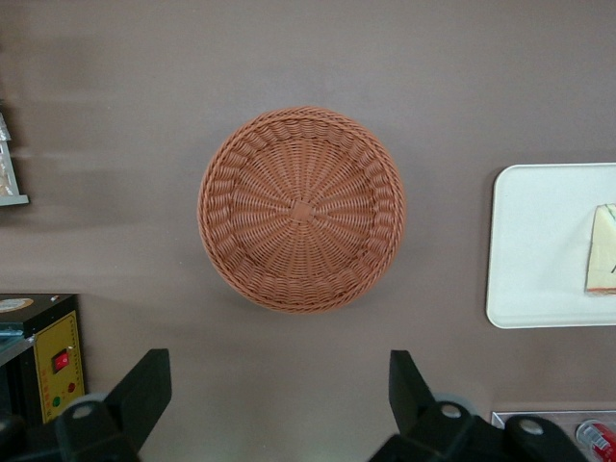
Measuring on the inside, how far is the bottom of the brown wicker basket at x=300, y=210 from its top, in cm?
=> 4.6
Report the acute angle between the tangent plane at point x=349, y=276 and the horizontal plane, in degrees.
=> 48
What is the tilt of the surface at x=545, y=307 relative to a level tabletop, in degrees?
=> 1
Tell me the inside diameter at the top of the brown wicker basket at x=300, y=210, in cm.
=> 27.4
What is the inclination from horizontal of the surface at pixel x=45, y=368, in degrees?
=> 89
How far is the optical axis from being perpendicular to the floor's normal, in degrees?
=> 81
